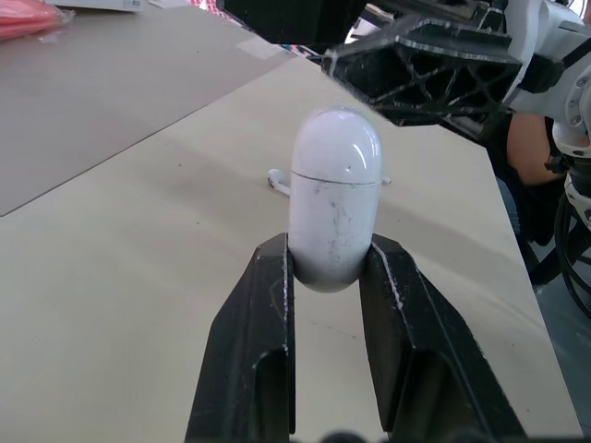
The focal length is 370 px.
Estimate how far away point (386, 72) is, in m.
0.095
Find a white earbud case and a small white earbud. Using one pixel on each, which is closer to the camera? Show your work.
White earbud case: pixel (334, 198), depth ≈ 7.9 cm
Small white earbud: pixel (277, 179), depth ≈ 31.6 cm
Compare the depths: 7.9 < 31.6
Closer: white earbud case
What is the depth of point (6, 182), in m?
0.214
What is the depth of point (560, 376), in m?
0.272
